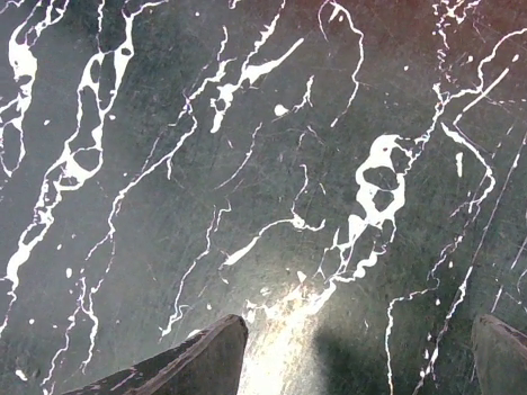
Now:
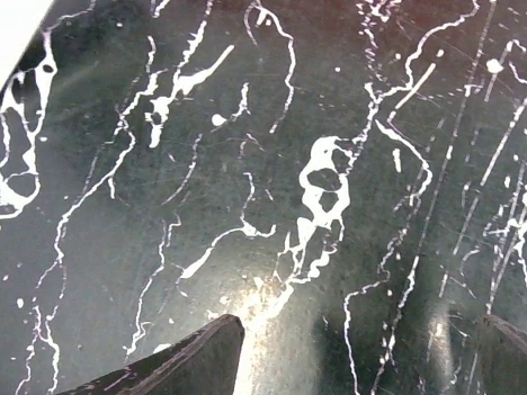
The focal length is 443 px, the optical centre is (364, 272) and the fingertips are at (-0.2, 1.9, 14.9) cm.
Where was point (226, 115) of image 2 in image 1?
[289, 106]
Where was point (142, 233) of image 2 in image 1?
[192, 216]
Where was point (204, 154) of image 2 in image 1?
[262, 143]
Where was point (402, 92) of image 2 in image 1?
[471, 95]
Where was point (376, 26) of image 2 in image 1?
[450, 27]
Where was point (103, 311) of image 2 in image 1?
[144, 289]
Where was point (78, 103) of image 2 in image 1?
[149, 85]
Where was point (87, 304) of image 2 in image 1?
[130, 281]
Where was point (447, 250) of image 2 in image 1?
[504, 263]
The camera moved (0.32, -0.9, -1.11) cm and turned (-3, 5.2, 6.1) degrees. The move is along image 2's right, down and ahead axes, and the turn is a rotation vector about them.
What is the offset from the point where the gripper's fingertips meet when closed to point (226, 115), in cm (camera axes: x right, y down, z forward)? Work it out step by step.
Match in image 1: (289, 106)
Lens distortion: small
Without the rotation = (289, 106) rotated by (3, -5.2, -6.1) degrees = (225, 87)
Shift in y = 87 − 115 = -28 px
Pixels from centre = 87 − 272 = -185 px
Depth = (focal length × move down − pixels from centre × move ahead) / shift = (443 × (-0.9) − (-185) × (-1.11)) / (-28) = (-398.7 − 205.35) / (-28) = -604.05 / (-28) = 21.6 cm
Right of the camera = (x − centre x) × depth / focal length = (226 − 364) × 21.6 / 443 = -6.7 cm
Down from the camera = (y − centre y) × depth / focal length = (115 − 272) × 21.6 / 443 = -7.7 cm
Offset = (right, down, depth) − fingertips = (-6.7, -7.7, 21.6) − (-0.2, 1.9, 14.9) = (-6.5, -9.6, 6.7) cm
Between the fingers? no
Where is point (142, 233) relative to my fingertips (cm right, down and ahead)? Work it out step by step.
Match in image 1: (192, 216)
Lens distortion: small
Without the rotation = (192, 216) rotated by (3, -5.2, -6.1) degrees = (136, 211)
Shift in y = 211 − 233 = -22 px
Pixels from centre = 211 − 272 = -61 px
Depth = (focal length × move down − pixels from centre × move ahead) / shift = (443 × (-0.9) − (-61) × (-1.11)) / (-22) = (-398.7 − 67.71) / (-22) = -466.41 / (-22) = 21.2 cm
Right of the camera = (x − centre x) × depth / focal length = (142 − 364) × 21.2 / 443 = -10.6 cm
Down from the camera = (y − centre y) × depth / focal length = (233 − 272) × 21.2 / 443 = -1.9 cm
Offset = (right, down, depth) − fingertips = (-10.6, -1.9, 21.2) − (-0.2, 1.9, 14.9) = (-10.4, -3.8, 6.3) cm
Between the fingers? no
